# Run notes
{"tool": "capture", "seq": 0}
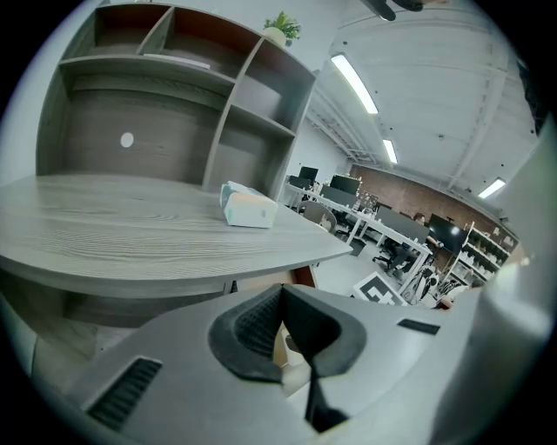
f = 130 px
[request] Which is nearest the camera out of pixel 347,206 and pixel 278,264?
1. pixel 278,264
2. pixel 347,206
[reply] 1
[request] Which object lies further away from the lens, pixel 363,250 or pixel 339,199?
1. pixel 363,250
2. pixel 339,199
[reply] 1
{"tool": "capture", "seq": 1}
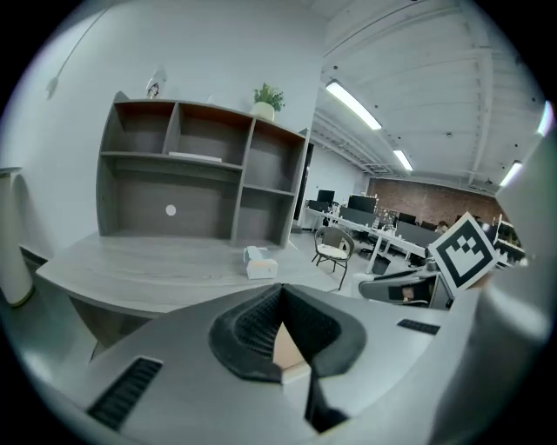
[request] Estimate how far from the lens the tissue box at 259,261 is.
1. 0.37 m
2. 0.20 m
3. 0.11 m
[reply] 1
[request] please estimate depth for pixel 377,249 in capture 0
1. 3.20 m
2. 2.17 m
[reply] 1
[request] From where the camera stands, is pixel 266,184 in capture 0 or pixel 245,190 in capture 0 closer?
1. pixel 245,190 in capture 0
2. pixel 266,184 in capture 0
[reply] 1
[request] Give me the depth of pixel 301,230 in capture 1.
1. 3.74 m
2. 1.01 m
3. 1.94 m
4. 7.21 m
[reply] 1
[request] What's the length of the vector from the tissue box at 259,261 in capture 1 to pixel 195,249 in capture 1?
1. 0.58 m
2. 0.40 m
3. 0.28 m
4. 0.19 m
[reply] 3
